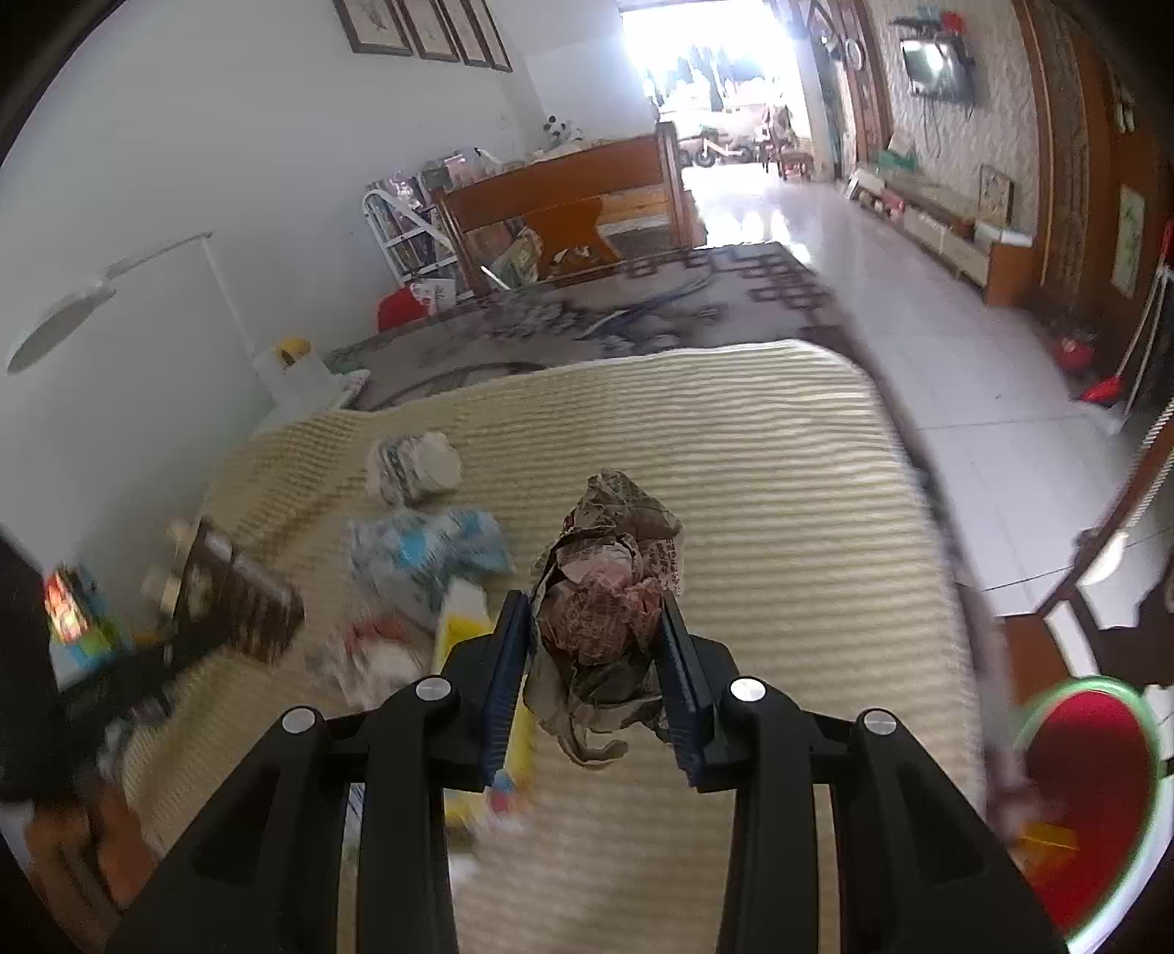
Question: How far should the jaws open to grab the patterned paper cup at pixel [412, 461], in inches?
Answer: about 2.5 in

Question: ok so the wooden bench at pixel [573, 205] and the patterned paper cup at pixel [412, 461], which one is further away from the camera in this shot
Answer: the wooden bench

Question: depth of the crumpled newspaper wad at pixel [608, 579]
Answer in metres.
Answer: about 0.115 m

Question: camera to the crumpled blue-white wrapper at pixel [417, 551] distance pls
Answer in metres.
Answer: about 0.271 m

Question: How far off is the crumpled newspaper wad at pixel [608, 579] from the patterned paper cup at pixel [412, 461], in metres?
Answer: about 0.286 m

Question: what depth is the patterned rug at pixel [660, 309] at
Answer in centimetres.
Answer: about 49.8 cm

